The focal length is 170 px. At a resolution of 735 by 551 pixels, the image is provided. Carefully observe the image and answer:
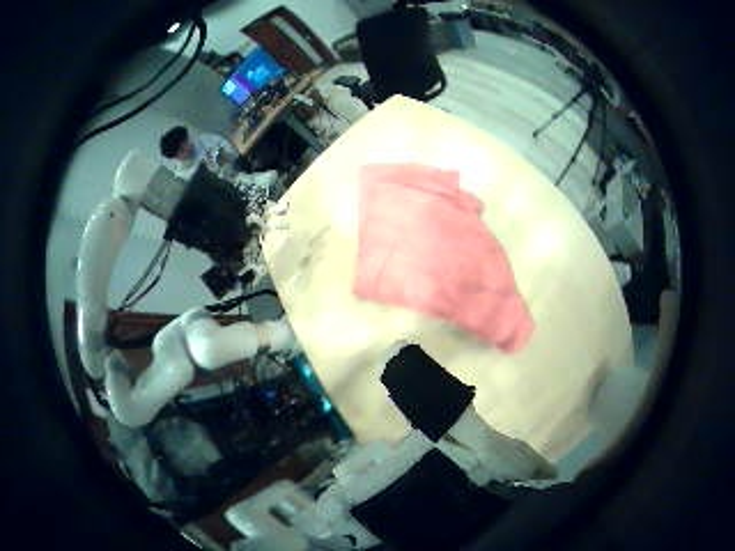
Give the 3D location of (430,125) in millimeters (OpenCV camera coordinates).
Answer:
(194, -413, 376)

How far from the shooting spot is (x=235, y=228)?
0.768ft

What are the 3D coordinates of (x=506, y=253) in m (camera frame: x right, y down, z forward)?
(0.261, -0.031, 0.255)

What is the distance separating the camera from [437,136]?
14.34 inches

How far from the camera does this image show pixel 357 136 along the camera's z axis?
480mm

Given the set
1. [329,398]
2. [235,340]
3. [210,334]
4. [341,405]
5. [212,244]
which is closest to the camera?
[212,244]

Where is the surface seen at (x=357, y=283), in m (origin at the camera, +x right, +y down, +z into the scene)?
(-0.010, 0.025, 0.347)

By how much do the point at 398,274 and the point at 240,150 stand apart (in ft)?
4.342

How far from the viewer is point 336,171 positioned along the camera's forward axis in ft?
1.613

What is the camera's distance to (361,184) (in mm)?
440

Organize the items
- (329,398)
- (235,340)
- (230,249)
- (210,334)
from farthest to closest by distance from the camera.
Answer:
1. (329,398)
2. (235,340)
3. (210,334)
4. (230,249)

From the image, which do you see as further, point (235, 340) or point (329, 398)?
point (329, 398)

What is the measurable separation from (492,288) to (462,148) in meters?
0.346

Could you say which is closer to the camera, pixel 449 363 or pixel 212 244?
pixel 212 244

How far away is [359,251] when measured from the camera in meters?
0.354

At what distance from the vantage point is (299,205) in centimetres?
54.0

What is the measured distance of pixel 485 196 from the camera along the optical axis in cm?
30.4

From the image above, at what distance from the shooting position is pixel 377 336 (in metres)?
0.369

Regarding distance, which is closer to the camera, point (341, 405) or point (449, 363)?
point (449, 363)

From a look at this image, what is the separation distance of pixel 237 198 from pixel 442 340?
1.524ft

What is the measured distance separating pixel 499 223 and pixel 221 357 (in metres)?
0.654

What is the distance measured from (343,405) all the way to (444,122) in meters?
0.813

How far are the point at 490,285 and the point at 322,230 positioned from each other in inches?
16.61
